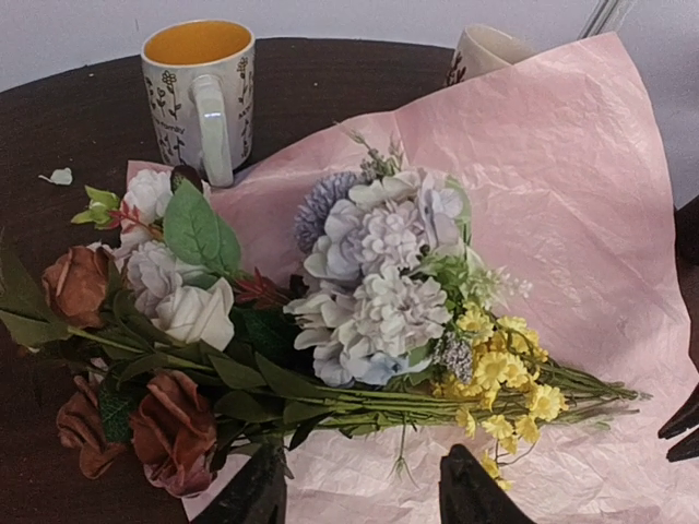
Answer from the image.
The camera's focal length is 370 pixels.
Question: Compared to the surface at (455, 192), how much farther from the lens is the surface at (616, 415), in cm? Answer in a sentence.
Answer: It's 6.7 centimetres farther away.

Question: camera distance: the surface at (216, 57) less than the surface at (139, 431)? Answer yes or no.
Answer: no

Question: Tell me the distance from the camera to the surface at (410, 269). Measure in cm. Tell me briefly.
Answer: Estimated at 18.5 centimetres.

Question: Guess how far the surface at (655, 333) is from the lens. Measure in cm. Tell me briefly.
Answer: Roughly 32.4 centimetres.

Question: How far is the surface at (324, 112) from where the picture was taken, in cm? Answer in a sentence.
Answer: The camera is 38.2 centimetres from the surface at (324, 112).

